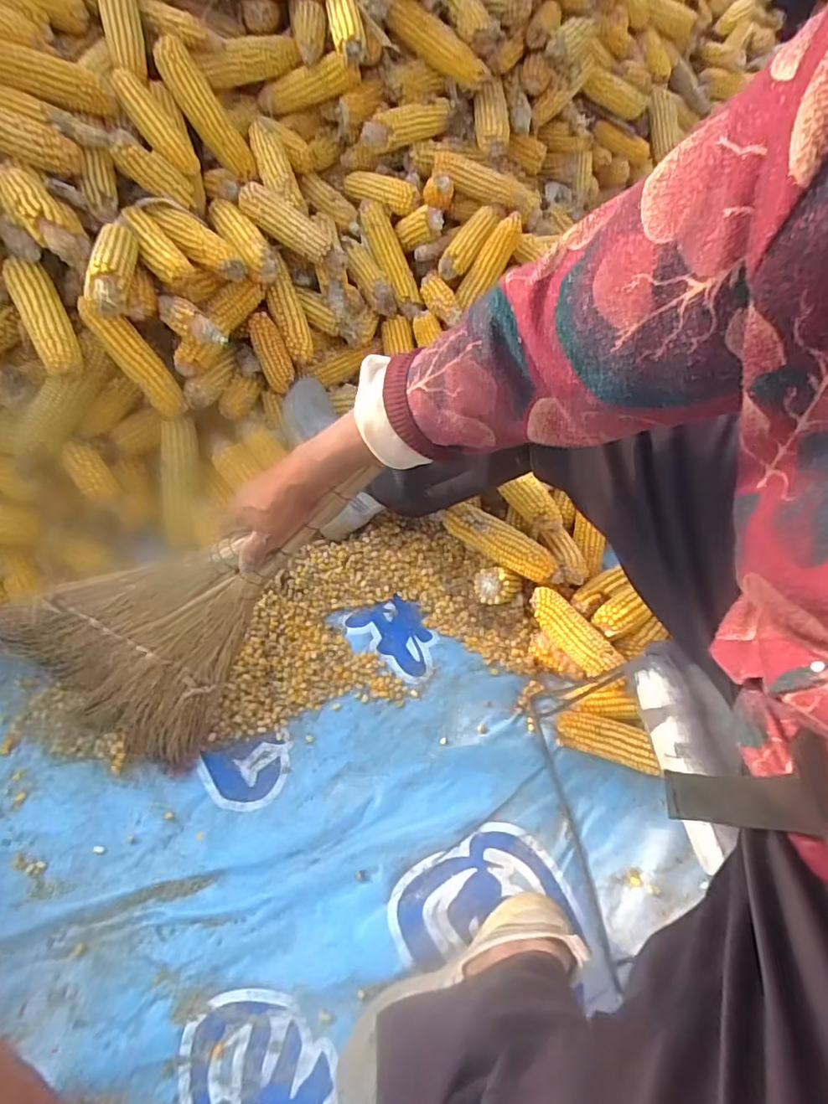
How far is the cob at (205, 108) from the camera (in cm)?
74.9
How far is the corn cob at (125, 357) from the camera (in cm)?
68.9
